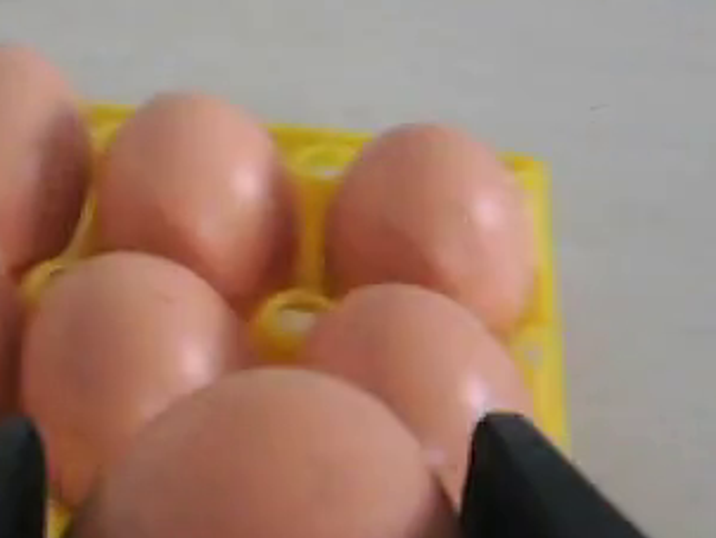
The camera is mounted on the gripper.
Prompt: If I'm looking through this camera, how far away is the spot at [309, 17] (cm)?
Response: 40cm

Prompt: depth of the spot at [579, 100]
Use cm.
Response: 37cm

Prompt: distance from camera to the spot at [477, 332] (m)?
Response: 0.20m

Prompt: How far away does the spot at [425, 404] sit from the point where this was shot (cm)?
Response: 18cm

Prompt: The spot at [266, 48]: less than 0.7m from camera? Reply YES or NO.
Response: YES

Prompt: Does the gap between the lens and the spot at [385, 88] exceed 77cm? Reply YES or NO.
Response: NO

